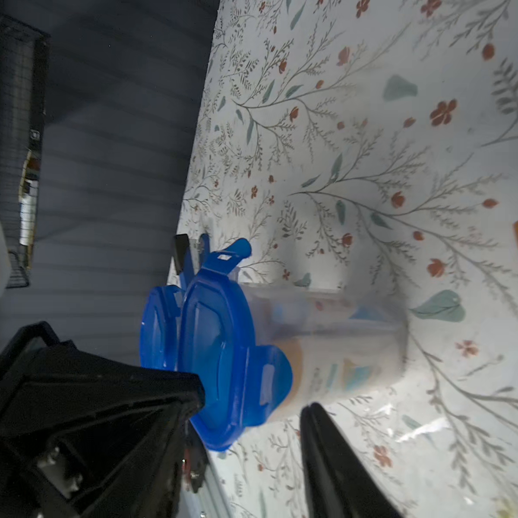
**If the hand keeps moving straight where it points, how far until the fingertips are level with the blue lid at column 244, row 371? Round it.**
3 centimetres

